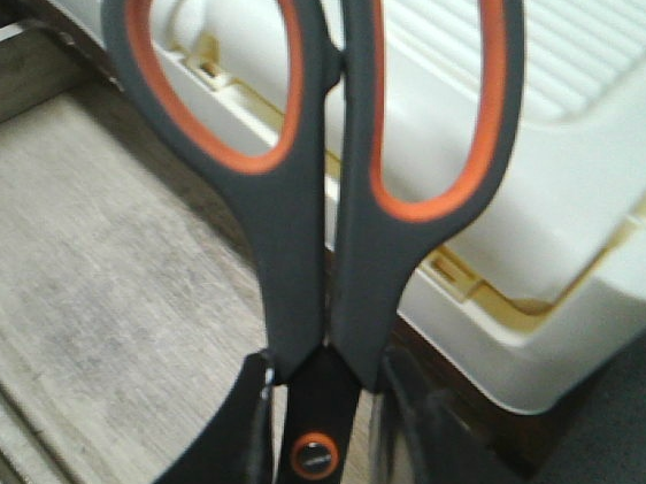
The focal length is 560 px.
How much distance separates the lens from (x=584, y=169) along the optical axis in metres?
0.16

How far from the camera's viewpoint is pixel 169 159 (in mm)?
337

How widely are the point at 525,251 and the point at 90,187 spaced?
251mm

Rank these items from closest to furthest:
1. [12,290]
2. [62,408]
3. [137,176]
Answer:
[62,408], [12,290], [137,176]

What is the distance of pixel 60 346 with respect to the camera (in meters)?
0.27

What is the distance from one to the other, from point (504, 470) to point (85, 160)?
1.023 feet

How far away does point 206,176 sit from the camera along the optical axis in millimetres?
107

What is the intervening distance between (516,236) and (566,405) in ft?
0.25

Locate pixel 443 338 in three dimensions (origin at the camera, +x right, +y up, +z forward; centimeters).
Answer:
(4.2, -3.3, 19.6)

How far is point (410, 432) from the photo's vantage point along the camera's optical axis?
81 millimetres

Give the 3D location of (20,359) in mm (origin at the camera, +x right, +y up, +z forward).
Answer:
(-140, -54, 262)

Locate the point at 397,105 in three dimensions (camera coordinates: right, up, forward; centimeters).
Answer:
(2.2, 4.1, 17.0)

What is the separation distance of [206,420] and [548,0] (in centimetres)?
22.6

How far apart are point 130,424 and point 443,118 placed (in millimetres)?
190

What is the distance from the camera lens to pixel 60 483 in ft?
0.67

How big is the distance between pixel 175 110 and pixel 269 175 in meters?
0.02

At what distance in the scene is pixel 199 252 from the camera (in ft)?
1.00

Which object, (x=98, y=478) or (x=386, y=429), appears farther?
(x=98, y=478)

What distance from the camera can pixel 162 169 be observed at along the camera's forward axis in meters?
0.33

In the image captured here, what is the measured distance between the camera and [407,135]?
168mm

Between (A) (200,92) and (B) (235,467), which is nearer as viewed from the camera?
(B) (235,467)

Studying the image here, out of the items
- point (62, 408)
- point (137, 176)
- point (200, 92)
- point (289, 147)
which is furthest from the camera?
point (137, 176)

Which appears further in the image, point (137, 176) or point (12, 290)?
point (137, 176)
